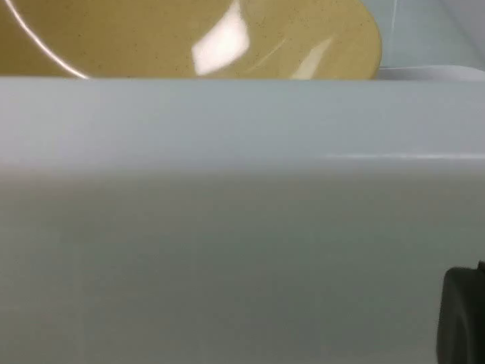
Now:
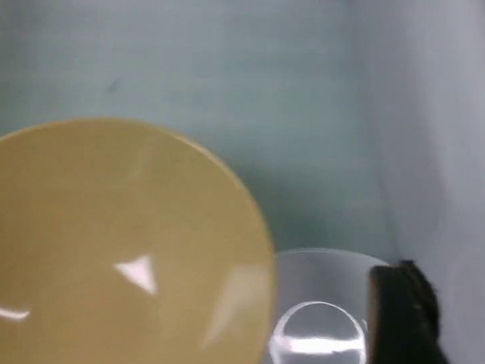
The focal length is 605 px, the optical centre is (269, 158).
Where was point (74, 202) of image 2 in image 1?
out of view
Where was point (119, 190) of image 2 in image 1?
out of view
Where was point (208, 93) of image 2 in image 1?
hidden
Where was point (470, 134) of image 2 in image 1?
out of view
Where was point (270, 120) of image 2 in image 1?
hidden
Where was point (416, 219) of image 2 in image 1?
out of view
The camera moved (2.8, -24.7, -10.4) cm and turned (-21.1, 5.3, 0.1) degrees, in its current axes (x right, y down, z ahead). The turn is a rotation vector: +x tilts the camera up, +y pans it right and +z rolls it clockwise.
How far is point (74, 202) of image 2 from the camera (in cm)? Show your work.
Same point in image 1: out of view, so can't triangulate
Depth ≈ 39.7 cm
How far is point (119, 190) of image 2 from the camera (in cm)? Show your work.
Same point in image 1: out of view, so can't triangulate
Depth ≈ 39.9 cm
